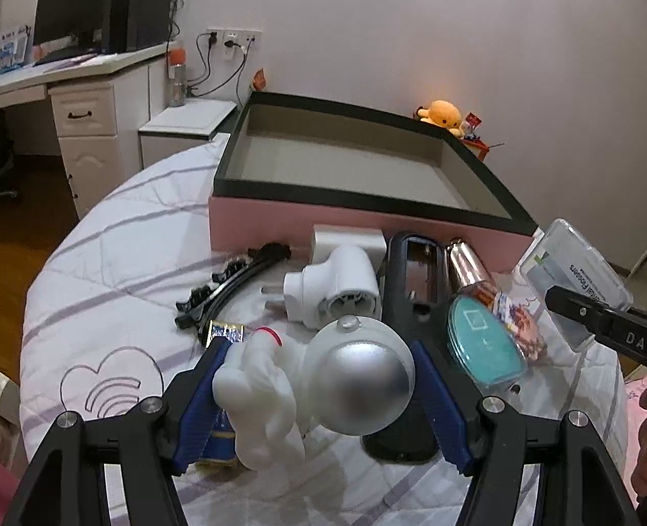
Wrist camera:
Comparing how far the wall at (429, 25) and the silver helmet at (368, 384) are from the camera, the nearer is the silver helmet.
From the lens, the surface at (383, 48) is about 109.5 cm away.
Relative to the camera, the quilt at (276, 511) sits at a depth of 11.0 cm.
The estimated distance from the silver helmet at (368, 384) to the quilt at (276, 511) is 8.5 cm.
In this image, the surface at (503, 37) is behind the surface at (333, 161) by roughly 62.6 cm.
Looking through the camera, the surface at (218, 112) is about 114.5 cm away.
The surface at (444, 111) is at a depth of 110.5 cm.
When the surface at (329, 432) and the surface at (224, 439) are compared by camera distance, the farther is the surface at (329, 432).
